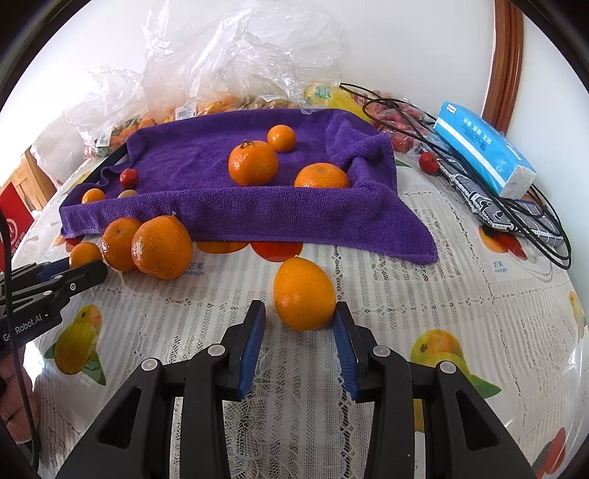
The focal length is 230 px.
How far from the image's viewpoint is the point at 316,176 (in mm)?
155

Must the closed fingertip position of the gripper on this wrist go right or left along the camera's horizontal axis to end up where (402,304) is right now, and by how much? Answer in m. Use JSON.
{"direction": "right", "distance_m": 0.063}

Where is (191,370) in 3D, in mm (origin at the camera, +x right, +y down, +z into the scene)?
(-37, 41, 64)

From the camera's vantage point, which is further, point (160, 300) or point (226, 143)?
point (226, 143)

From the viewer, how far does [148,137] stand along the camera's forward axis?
273mm

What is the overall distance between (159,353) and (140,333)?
2.2 cm

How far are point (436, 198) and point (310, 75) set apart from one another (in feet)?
0.80

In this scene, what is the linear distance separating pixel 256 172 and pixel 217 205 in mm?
53

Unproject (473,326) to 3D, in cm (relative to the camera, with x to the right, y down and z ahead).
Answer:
(11.7, 5.1, 11.2)

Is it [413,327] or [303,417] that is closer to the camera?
[303,417]

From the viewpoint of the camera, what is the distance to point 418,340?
112 millimetres

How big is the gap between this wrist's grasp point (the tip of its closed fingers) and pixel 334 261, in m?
0.04

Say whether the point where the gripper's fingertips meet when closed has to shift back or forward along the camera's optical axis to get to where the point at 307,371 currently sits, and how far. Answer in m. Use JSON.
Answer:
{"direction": "back", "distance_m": 0.025}

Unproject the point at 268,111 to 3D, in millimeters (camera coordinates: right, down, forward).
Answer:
(-42, -191, 268)

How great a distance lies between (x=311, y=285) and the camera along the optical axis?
108 mm

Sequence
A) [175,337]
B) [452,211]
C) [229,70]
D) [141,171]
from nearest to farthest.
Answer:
[175,337], [452,211], [141,171], [229,70]

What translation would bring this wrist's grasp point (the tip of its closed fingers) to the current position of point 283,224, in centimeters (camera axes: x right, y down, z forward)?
(-1.1, -5.4, 2.0)

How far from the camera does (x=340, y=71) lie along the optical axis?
0.24 meters

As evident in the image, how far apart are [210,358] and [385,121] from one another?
1.090 ft

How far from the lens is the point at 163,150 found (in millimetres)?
271

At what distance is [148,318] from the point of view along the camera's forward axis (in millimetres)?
119

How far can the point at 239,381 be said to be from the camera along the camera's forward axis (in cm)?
6.5

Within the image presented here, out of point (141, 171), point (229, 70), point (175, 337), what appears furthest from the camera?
point (229, 70)

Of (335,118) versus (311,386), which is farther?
(335,118)

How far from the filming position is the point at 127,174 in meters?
0.19

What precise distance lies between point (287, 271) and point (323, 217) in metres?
0.05

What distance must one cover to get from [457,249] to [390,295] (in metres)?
0.08
